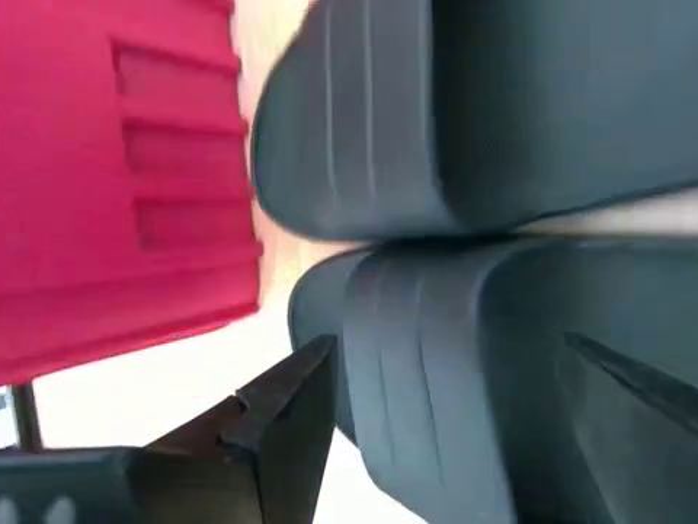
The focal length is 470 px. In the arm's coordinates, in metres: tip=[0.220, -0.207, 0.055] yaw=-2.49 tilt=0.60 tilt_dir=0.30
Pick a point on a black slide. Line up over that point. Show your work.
Black slide: at (464, 117)
Where the gripper would land: (467, 337)
Gap right in the image ≈ -0.013 m
Gap up in the image ≈ 0.058 m
Image right, in the arm's axes = (cos(yaw), sin(yaw)) = (cos(-2.49), sin(-2.49)) = (-0.795, -0.606)
Image up, in the arm's axes = (-sin(yaw), cos(yaw)) = (0.606, -0.795)
Move = gap right · image right + gap up · image up = -0.013 · (-0.795, -0.606) + 0.058 · (0.606, -0.795) = (0.045, -0.038) m
New position = tip + move = (0.220, -0.207) + (0.045, -0.038) = (0.265, -0.245) m
Distance to move = √(0.045² + (-0.038)²) = 0.059 m
Already lined up (within 0.02 m)? 0.059 ≥ 0.02, so no
